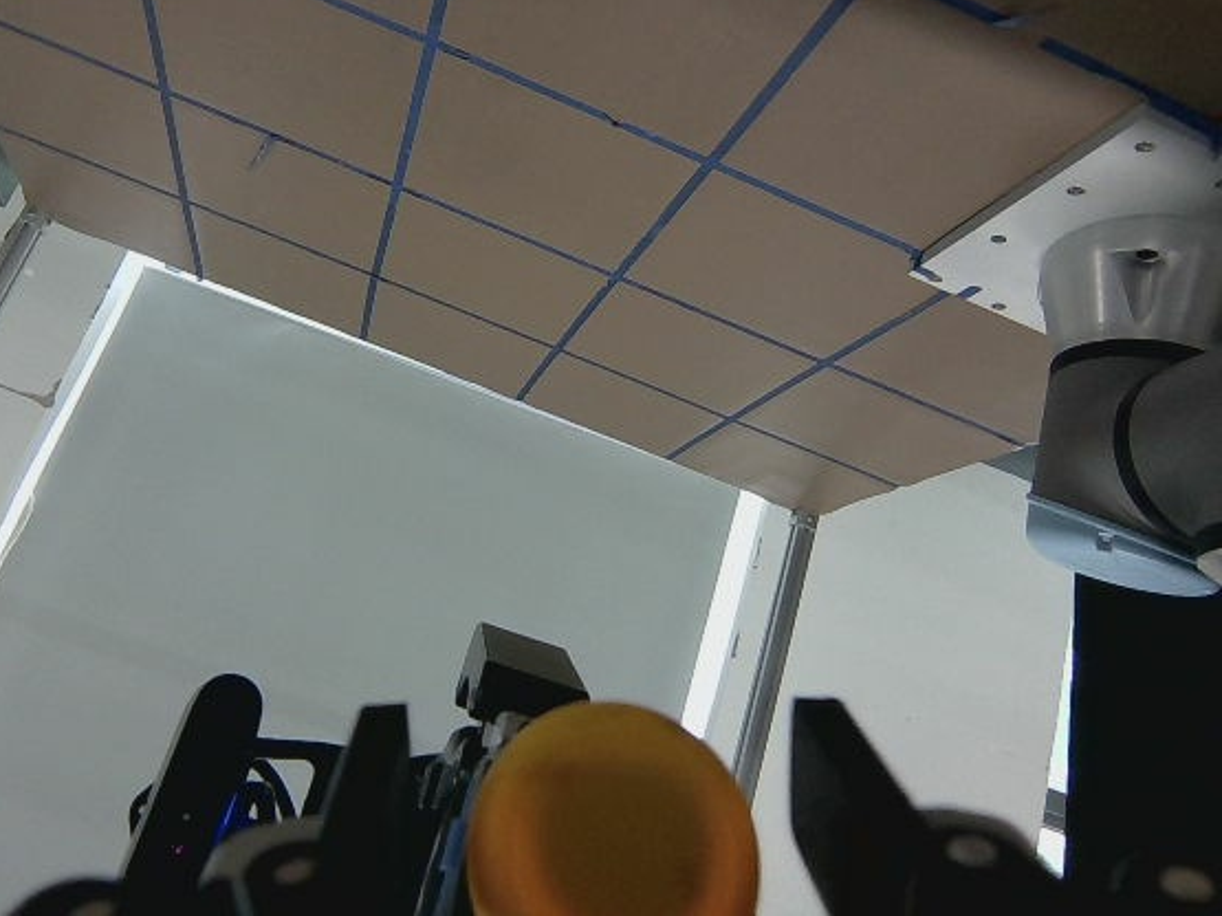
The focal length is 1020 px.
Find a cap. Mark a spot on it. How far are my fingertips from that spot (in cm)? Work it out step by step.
Where the fingertips would meet: at (597, 756), depth ≈ 16.0 cm
Cap: at (619, 829), depth ≈ 13.7 cm
Forward = object depth − fingertip depth = 13.7 − 16.0 = -2.3 cm
Right of the fingertips ≈ 0.1 cm
Down from the fingertips ≈ 0.1 cm
Total distance = √(forward² + right² + down²) = √((-2.3)² + 0.1² + 0.1²) = 2.3 cm
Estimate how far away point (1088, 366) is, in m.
0.698
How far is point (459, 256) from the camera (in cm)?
111.5
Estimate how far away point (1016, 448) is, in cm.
111.6
